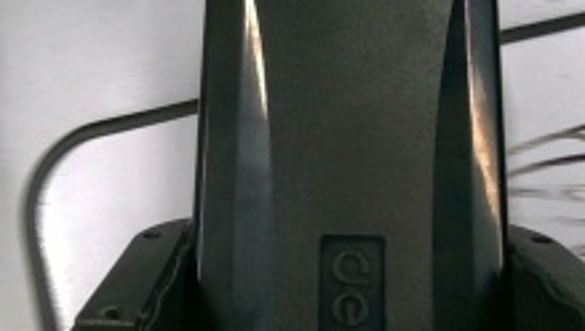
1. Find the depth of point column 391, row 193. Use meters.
About 0.080 m.
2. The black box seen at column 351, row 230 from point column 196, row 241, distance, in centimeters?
Roughly 2.1 cm in a straight line.
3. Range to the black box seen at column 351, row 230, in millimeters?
The camera is 79 mm from the black box seen at column 351, row 230.
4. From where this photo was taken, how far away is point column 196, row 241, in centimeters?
It's about 7.9 cm away.
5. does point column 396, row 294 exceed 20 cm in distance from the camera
no
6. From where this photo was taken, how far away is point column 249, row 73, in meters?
Maybe 0.084 m.
